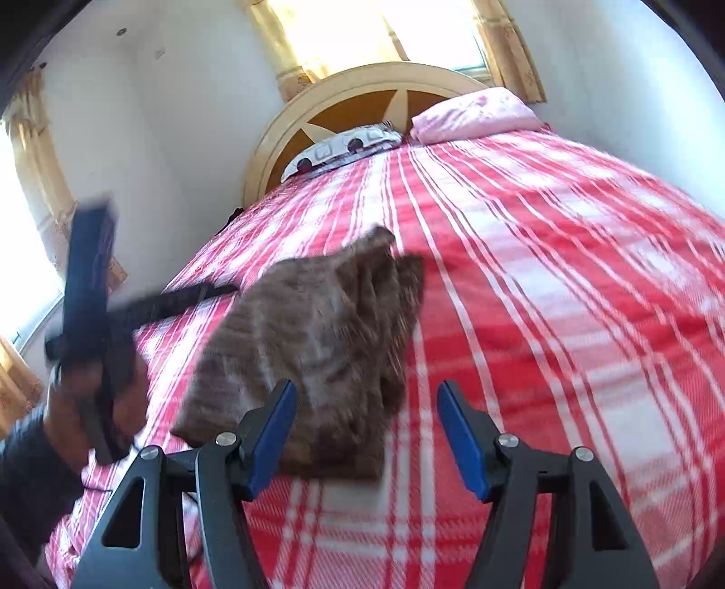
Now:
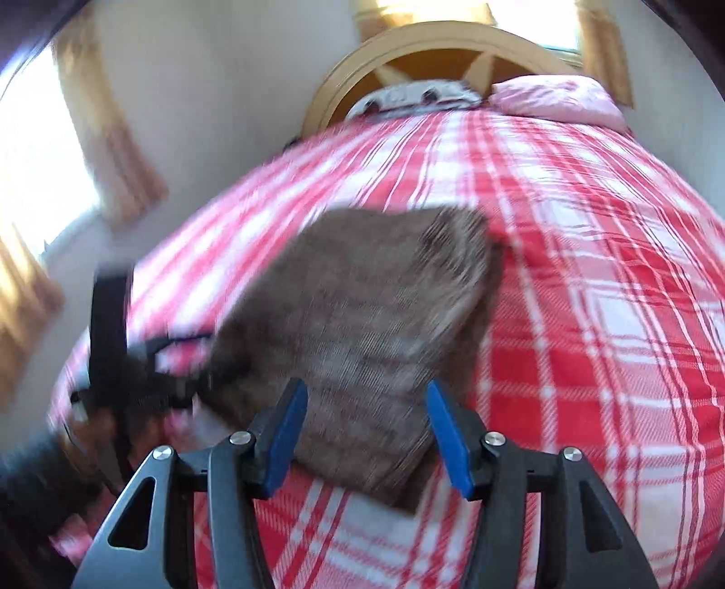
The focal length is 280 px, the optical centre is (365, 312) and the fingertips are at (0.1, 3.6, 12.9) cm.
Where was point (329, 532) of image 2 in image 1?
[315, 521]
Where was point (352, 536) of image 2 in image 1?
[335, 520]
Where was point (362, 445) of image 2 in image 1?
[328, 437]
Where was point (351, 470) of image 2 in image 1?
[323, 459]
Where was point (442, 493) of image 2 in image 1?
[403, 462]
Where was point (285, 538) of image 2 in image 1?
[278, 538]
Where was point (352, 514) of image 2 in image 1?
[330, 499]
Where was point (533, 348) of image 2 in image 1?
[459, 330]
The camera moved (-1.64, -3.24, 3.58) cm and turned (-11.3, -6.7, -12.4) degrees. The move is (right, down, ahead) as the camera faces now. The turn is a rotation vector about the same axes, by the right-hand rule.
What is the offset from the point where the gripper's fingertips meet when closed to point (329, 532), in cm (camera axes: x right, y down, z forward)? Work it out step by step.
Same point in image 1: (315, 521)
Lens distortion: too large to triangulate
Depth by eye ≈ 11.5 cm
Right of the camera ≈ -1.9 cm
Down from the camera ≈ 11.8 cm
Offset = (right, down, depth) − fingertips = (-1.9, 11.8, 11.5) − (0.1, 3.6, 12.9) = (-2.0, 8.2, -1.4) cm
Would the fingertips close on that exact spot? no
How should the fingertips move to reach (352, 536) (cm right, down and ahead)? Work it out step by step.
Same point in image 1: (335, 520)
Lens distortion: too large to triangulate
Depth by eye ≈ 11.1 cm
Right of the camera ≈ -0.7 cm
Down from the camera ≈ 11.7 cm
Offset = (right, down, depth) − fingertips = (-0.7, 11.7, 11.1) − (0.1, 3.6, 12.9) = (-0.8, 8.1, -1.8) cm
Would the fingertips close on that exact spot? no
